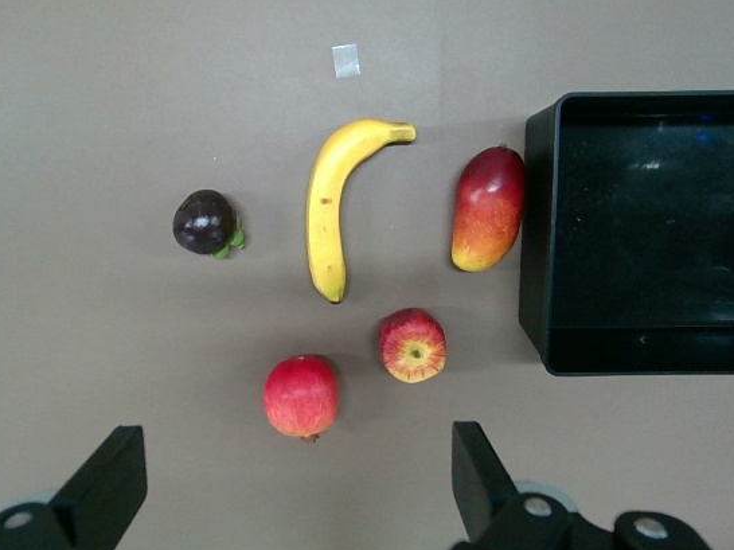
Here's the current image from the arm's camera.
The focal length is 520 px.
> If y coordinates were measured upward from the bottom edge of the photo, which of the apple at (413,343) or the banana would have the smaller y?
the apple
> Which side of the apple do I put my fingers on to slide it closer to the gripper, right or left, in the camera view?
right
> If a loop walks image rows from top to bottom, which of the banana or the apple does it hit first?
the banana
> To bring the apple within the gripper's grasp, should the gripper travel toward the camera image's left side?
no
